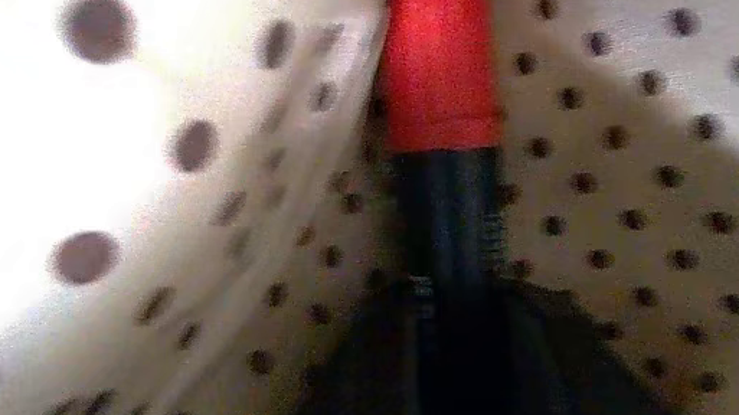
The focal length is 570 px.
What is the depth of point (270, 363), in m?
0.093
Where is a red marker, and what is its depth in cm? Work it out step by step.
Pixel: (437, 39)
Opposite edges: (388, 111), (495, 101)
Apparent span = √((495 - 388)² + (111 - 101)²) = 107 px
Actual span ≈ 1.7 cm
Depth = focal length × actual span / apparent span = 570 × 1.7 / 107 = 9.1 cm
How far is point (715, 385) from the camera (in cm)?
9.5
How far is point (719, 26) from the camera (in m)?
0.088
